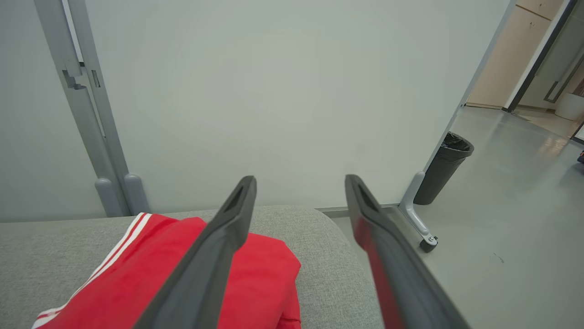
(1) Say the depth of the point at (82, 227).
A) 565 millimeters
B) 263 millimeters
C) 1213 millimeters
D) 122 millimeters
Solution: B)
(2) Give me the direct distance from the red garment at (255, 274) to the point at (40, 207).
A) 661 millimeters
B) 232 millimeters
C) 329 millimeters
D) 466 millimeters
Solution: A)
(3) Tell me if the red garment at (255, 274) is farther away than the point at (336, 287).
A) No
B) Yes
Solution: A)
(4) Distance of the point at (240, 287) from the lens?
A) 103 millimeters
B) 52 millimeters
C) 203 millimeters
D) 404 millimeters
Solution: C)
